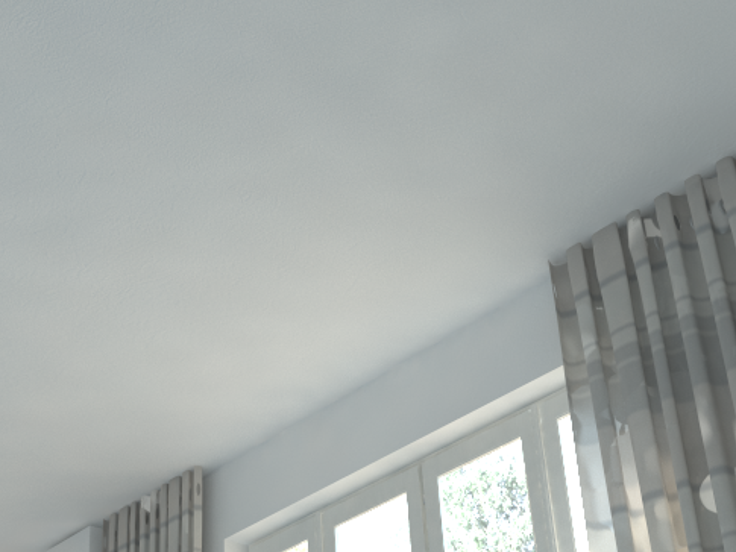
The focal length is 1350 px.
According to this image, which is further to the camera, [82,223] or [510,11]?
[82,223]

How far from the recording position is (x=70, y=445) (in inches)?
200

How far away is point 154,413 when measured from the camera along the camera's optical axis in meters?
4.90

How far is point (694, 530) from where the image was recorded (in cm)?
344

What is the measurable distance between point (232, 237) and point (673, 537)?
1504 mm

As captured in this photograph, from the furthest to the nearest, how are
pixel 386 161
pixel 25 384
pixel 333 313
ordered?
pixel 25 384, pixel 333 313, pixel 386 161

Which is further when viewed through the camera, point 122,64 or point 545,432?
point 545,432

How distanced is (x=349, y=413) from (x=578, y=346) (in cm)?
108

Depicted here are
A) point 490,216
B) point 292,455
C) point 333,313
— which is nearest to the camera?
point 490,216

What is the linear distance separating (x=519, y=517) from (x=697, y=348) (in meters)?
0.88

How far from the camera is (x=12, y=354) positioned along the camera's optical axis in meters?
4.47

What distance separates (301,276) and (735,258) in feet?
4.24

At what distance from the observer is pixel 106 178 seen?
368 centimetres

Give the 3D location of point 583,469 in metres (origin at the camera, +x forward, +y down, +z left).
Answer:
(3.83, 0.55, -0.61)

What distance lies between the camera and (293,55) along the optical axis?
130 inches

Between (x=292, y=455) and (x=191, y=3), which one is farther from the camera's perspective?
(x=292, y=455)

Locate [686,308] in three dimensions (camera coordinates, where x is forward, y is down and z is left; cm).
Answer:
(371, 9, -87)

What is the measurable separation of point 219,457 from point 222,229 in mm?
1593

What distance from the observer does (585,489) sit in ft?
12.4

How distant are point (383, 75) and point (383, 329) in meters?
1.29

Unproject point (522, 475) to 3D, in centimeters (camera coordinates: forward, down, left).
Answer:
(423, 63, -49)

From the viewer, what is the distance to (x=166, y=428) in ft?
16.5

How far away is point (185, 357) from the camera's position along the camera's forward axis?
456 centimetres
